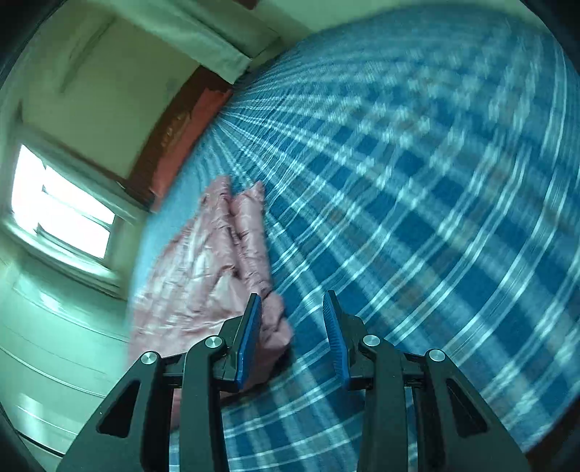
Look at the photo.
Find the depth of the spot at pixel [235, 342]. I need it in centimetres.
8.0 centimetres

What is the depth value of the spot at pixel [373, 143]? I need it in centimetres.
16.1 centimetres

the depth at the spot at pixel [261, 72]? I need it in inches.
30.6 inches

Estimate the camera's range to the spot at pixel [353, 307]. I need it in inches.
5.0 inches

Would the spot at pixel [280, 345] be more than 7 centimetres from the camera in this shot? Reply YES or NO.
YES

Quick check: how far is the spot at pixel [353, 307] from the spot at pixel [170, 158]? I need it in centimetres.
151.8 centimetres

